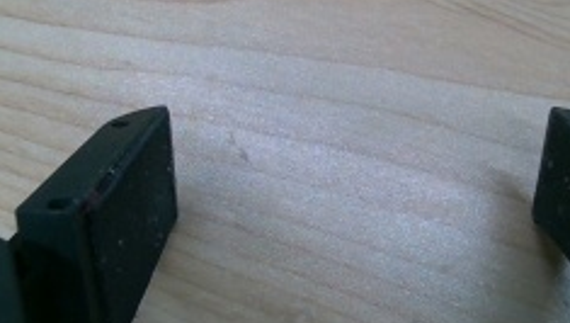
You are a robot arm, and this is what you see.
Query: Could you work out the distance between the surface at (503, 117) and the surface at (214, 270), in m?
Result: 0.068
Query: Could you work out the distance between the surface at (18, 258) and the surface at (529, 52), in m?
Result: 0.109
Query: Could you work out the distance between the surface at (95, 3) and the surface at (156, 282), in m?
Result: 0.071
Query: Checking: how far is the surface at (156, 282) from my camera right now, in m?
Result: 0.101
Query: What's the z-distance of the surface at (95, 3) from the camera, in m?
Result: 0.129
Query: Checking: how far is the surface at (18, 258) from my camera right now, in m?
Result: 0.065
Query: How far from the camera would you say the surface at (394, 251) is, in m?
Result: 0.101
